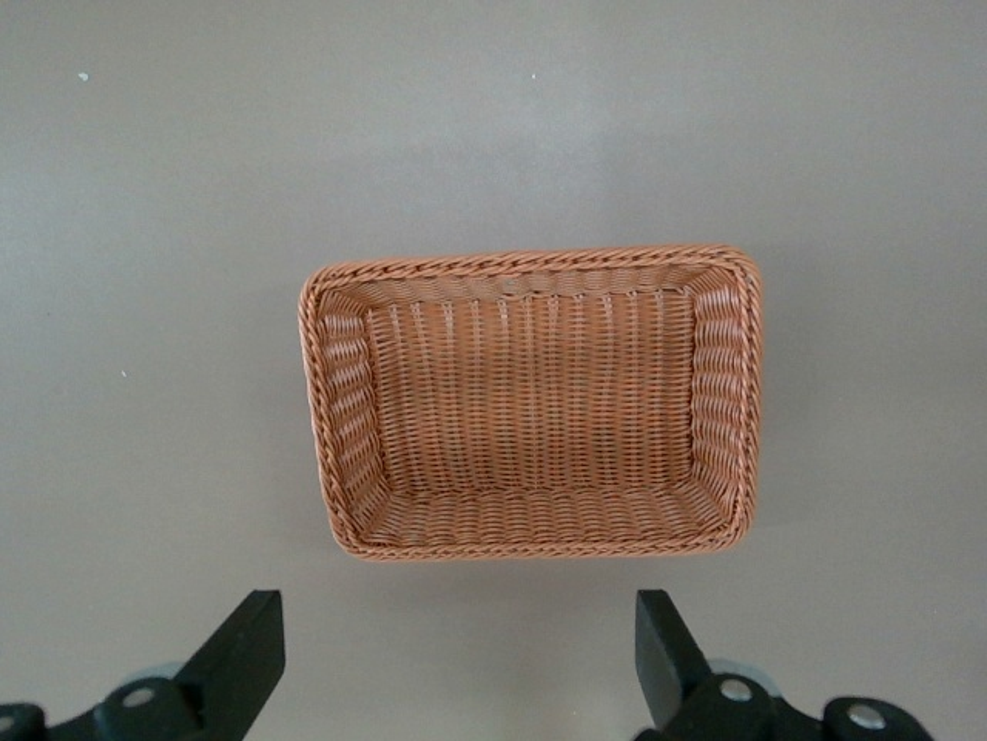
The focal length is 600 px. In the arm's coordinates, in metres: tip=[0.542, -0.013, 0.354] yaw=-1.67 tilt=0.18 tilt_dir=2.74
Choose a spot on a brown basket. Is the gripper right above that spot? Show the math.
Brown basket: at (523, 263)
Going straight down, the gripper lands at: (508, 343)
Offset right in the picture ~ 0.014 m
Offset up in the picture ~ 0.071 m
Picture right, in the arm's axes = (cos(yaw), sin(yaw)) = (cos(-1.67), sin(-1.67)) = (-0.099, -0.995)
Picture up, in the arm's axes = (-sin(yaw), cos(yaw)) = (0.995, -0.099)
Move = offset right * picture right + offset up * picture up = 0.014 * (-0.099, -0.995) + 0.071 * (0.995, -0.099) = (0.069, -0.021) m
Goal = tip + move = (0.542, -0.013) + (0.069, -0.021) = (0.611, -0.034) m
Distance to move = sqrt(0.069**2 + (-0.021)**2) = 0.072 m
Lined up (within 0.02 m)? 0.072 >= 0.02, so no
